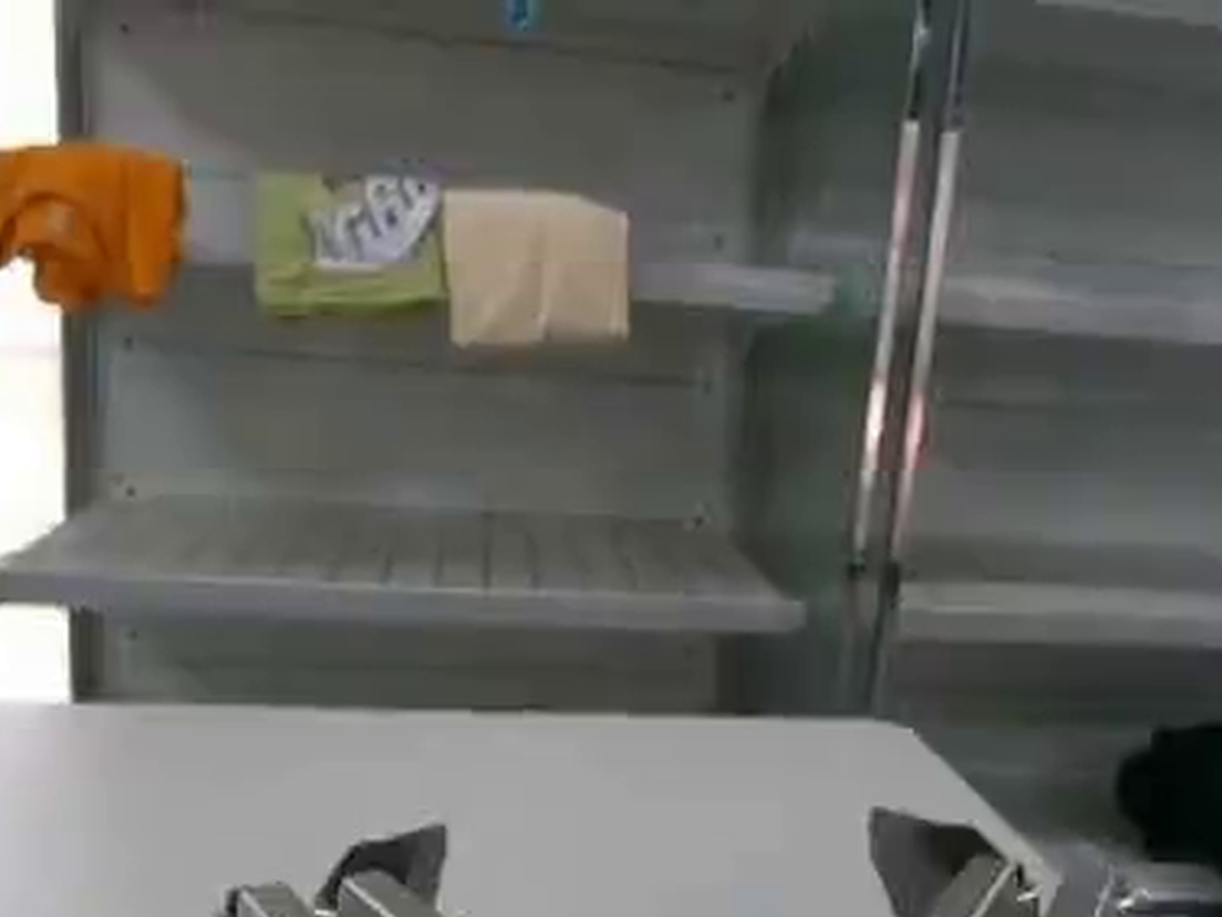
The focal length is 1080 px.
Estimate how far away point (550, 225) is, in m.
1.112
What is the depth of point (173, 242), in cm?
106.7
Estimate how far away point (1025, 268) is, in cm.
160.1
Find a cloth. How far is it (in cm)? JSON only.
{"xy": [82, 199], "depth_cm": 103.3}
